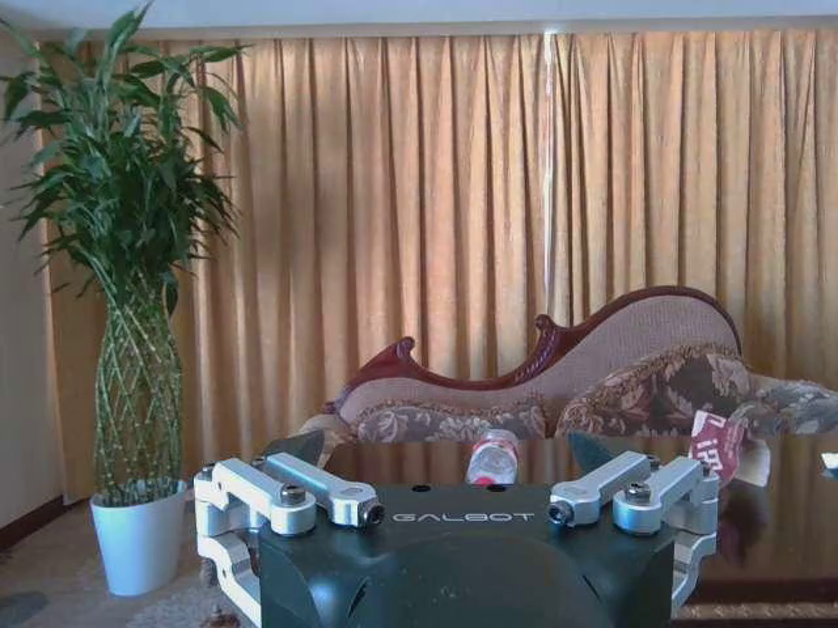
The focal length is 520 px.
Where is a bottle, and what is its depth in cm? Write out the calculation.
Pixel: (492, 458)
Opposite edges: (470, 457), (519, 457)
Size in the image = 519 - 470 = 49 px
True size ~ 6.7 cm
Depth = focal length * true size / size in the image = 520 * 6.7 / 49 = 71.1 cm
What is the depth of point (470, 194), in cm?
257.8
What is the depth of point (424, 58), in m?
2.548
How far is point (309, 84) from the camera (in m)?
2.544
